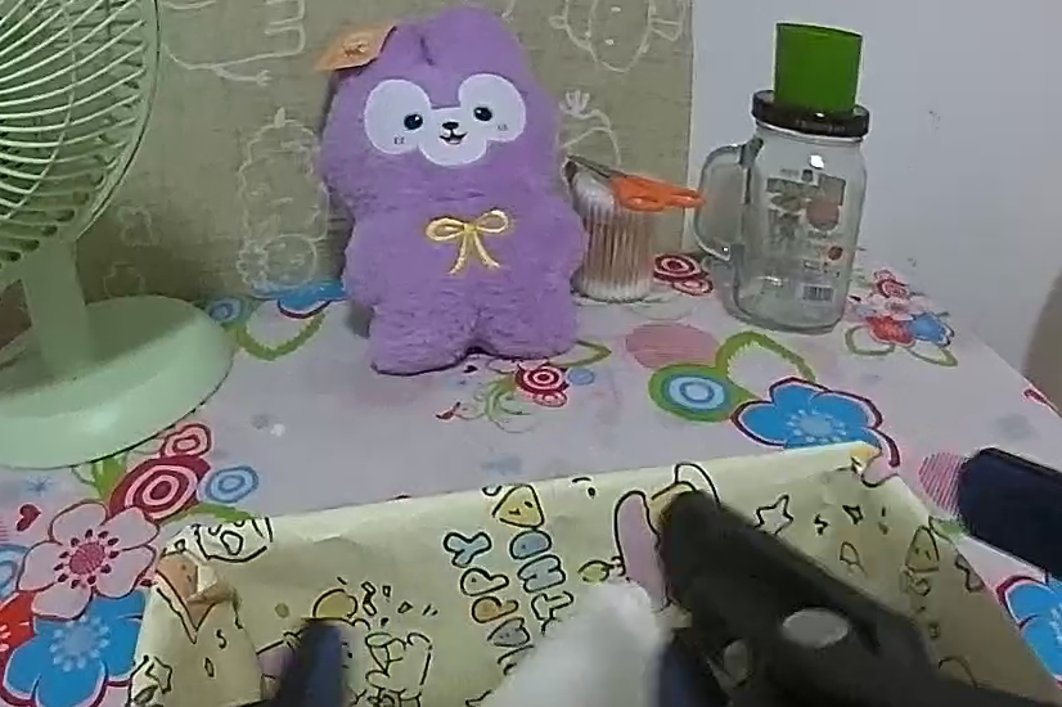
The true width of the purple plush toy is 4.7 inches.
The straight-line distance between the purple plush toy @ <439, 138> and the green lid @ <818, 55> is 8.7 inches.
The depth of the green lid is 15.0 inches.
